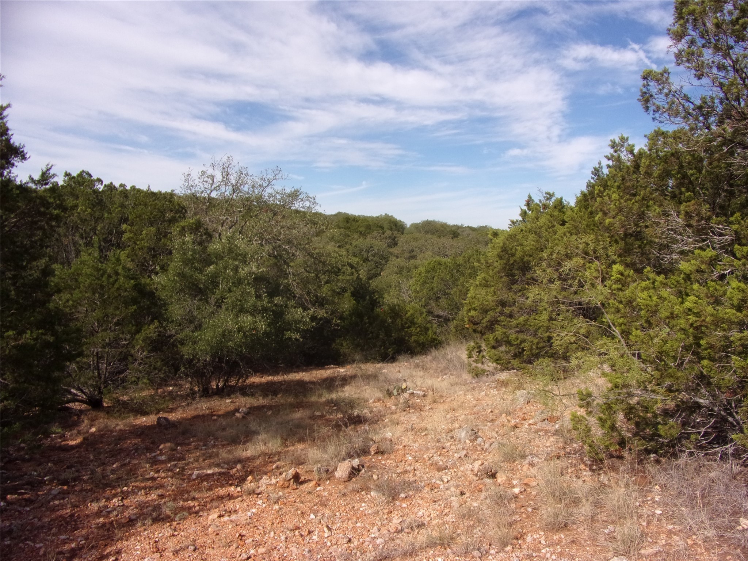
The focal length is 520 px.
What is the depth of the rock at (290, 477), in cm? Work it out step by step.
Edge pixels: (278, 478), (301, 478)
Physical size ≈ 19.5 cm
Size in the image = 301 - 278 = 23 px
Depth = focal length * physical size / size in the image = 520 * 19.5 / 23 = 440.9 cm
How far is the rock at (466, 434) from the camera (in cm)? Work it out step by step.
Edge pixels: (455, 434), (478, 434)
Physical size ≈ 25.5 cm
Size in the image = 478 - 455 = 23 px
Depth = focal length * physical size / size in the image = 520 * 25.5 / 23 = 576.5 cm
